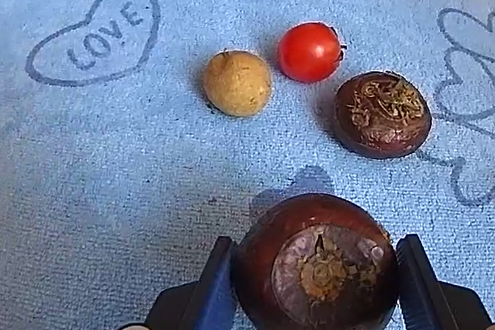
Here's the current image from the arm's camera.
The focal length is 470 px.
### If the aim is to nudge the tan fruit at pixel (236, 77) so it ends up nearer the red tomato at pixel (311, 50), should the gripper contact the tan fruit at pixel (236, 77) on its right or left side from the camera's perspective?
left

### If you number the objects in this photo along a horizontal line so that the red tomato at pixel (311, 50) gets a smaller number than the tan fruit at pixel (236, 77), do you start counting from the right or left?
right

